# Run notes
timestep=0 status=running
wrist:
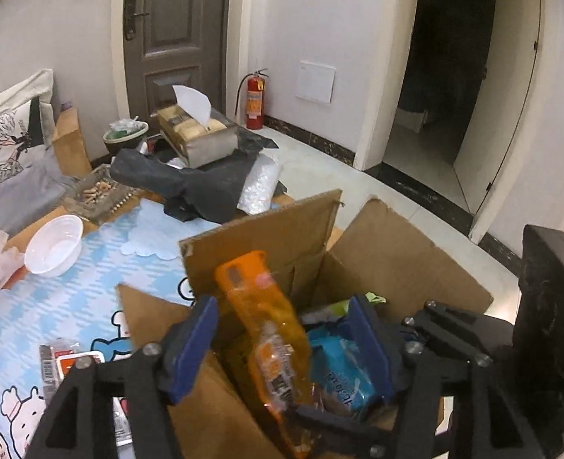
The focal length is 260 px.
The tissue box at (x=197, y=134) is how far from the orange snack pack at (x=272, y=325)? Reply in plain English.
That's roughly 33.0cm.
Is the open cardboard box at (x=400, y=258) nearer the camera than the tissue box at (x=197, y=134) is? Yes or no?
yes
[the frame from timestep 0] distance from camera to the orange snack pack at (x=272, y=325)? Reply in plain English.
14.3cm from the camera.
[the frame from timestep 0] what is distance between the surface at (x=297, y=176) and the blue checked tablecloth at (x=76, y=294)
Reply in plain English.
They're about 134.6cm apart.
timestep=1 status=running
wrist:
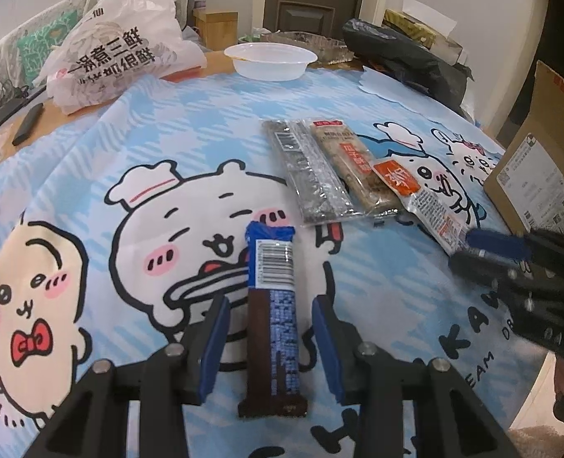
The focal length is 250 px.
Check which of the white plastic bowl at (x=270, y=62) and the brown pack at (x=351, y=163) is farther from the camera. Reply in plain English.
The white plastic bowl is farther.
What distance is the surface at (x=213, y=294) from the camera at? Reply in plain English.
Estimated at 13.0cm.
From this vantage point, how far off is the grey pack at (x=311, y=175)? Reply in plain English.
Maybe 18.5cm.
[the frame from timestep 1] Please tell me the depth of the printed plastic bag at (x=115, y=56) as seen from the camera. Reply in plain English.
It's 20.6cm away.
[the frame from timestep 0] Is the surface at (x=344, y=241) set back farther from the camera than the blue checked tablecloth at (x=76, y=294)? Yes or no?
no
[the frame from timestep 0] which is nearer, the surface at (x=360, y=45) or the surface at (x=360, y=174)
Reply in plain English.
The nearer one is the surface at (x=360, y=45).
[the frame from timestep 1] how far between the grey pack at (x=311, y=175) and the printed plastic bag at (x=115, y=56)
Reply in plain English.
Around 28.6cm, point to point.
